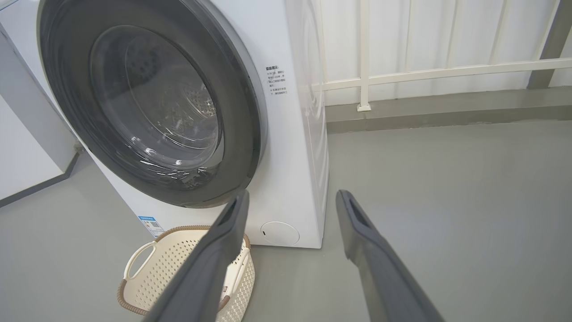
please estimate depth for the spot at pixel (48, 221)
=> 38.4in
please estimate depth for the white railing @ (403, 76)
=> 40.3in
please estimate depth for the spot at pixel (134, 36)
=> 14.9in
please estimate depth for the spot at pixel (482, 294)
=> 16.8in
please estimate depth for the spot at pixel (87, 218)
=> 36.7in
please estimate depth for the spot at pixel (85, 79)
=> 16.6in
